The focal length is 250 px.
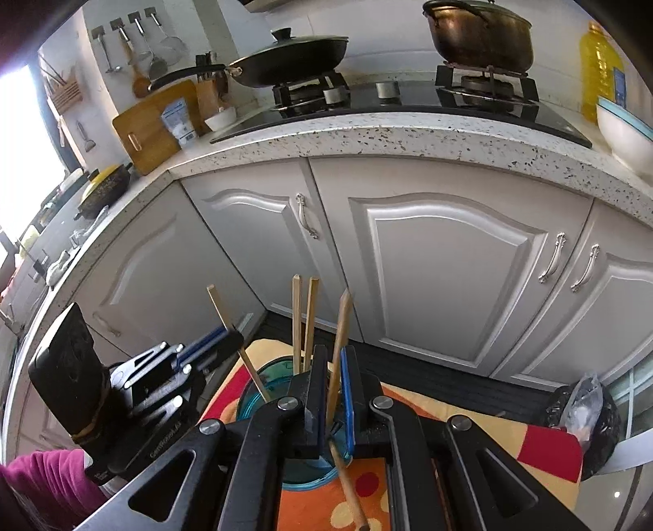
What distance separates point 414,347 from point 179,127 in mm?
1115

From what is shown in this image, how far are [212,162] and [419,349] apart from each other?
0.741 meters

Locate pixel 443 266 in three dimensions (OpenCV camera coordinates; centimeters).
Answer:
(20.7, -4.3, 41.9)

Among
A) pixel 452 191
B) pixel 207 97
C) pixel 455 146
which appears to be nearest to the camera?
pixel 455 146

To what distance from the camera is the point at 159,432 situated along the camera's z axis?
0.110 meters

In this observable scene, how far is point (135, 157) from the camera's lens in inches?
23.39

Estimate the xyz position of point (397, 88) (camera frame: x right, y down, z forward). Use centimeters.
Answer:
(11.1, -32.9, 30.1)

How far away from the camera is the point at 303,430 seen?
0.068 metres

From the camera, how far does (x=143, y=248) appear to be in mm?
537

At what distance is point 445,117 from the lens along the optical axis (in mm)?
245

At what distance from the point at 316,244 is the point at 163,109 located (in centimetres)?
81.8

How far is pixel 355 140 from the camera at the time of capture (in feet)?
0.931

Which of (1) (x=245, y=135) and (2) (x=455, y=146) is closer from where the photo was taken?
(2) (x=455, y=146)

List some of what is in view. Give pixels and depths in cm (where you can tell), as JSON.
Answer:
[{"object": "speckled counter", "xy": [367, 139], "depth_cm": 27.5}, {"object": "orange flowered cloth", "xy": [367, 482], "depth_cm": 24.5}, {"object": "black bag", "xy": [584, 417]}, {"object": "cup", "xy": [251, 394], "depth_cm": 22.9}]

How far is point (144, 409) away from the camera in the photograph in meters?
0.123

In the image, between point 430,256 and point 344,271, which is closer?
point 430,256

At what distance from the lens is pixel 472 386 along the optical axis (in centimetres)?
67.7

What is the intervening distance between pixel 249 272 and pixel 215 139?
469mm
